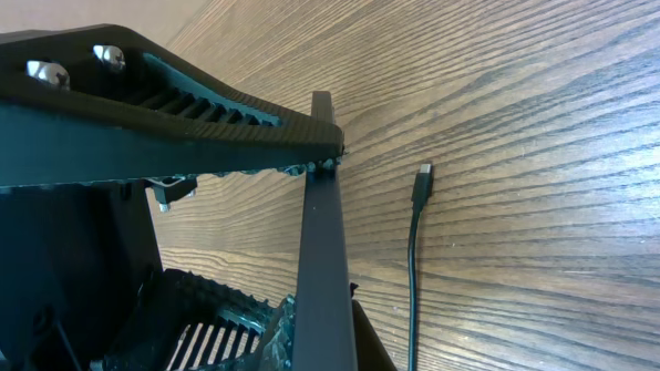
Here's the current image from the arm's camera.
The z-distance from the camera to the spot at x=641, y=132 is 6.6 in.
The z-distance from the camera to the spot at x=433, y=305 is 9.2 in.
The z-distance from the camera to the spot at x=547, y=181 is 7.6 in.
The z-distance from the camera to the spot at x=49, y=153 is 2.6 in.
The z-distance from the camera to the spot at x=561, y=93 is 7.6 in.
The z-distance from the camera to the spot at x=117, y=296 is 5.2 in.
